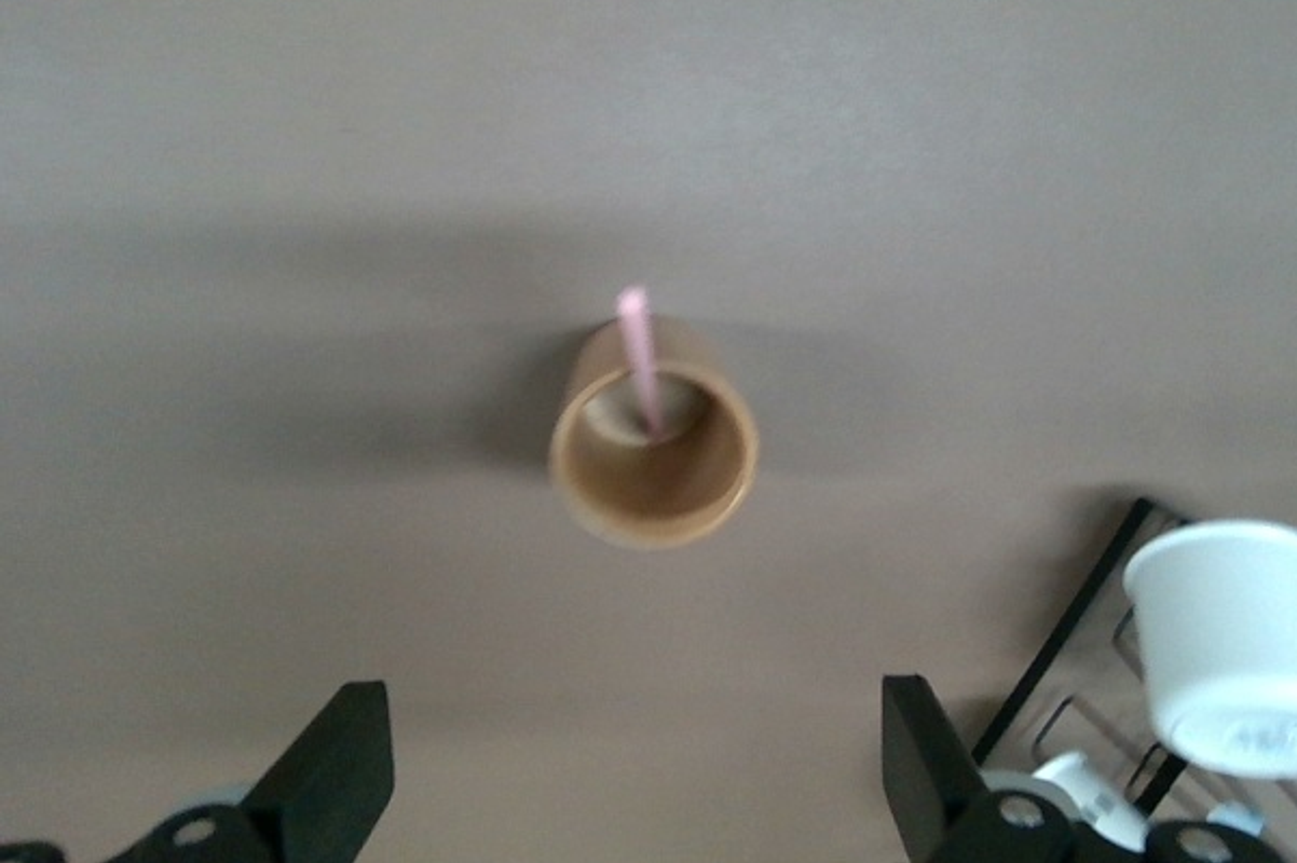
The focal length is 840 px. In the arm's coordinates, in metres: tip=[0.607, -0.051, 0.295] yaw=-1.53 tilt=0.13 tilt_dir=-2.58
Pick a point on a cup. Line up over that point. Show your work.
Cup: pixel (644, 490)
Spot straight below the gripper: (633, 369)
Error right in the image ≈ 0.004 m
Error up in the image ≈ -0.046 m
Image right, in the arm's axes = (cos(yaw), sin(yaw)) = (cos(-1.53), sin(-1.53)) = (0.041, -0.999)
Image up, in the arm's axes = (-sin(yaw), cos(yaw)) = (0.999, 0.041)
Move = error right * image right + error up * image up = 0.004 * (0.041, -0.999) + (-0.046) * (0.999, 0.041) = (-0.046, -0.006) m
Target = tip + move = (0.607, -0.051) + (-0.046, -0.006) = (0.561, -0.057) m
Distance to move = sqrt((-0.046)^2 + (-0.006)^2) = 0.046 m
Lined up to begin with (within 0.02 m)? 0.046 >= 0.02, so no
